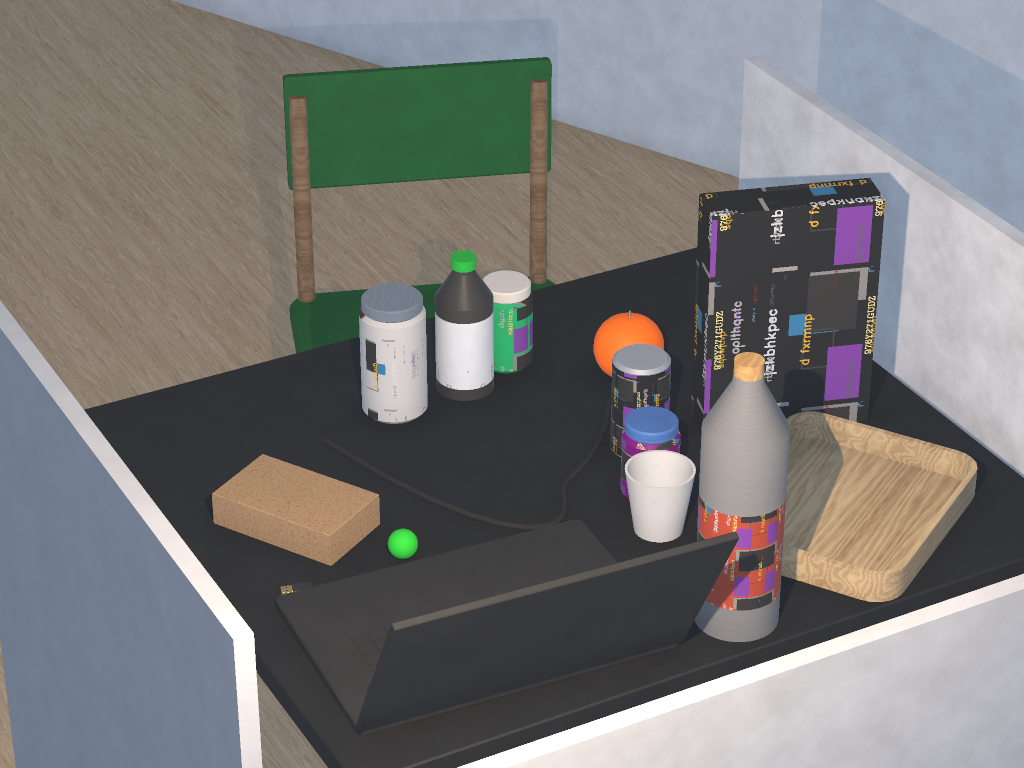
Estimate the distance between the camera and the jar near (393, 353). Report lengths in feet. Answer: 10.0 feet or so.
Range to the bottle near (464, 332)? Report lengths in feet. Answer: Around 10.2 feet.
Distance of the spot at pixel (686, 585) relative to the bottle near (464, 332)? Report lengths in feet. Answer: Around 2.0 feet.
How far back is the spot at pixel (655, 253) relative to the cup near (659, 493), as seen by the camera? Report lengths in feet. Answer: Depth difference is 8.4 feet.
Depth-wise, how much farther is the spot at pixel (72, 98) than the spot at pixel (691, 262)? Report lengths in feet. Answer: 8.6 feet behind.
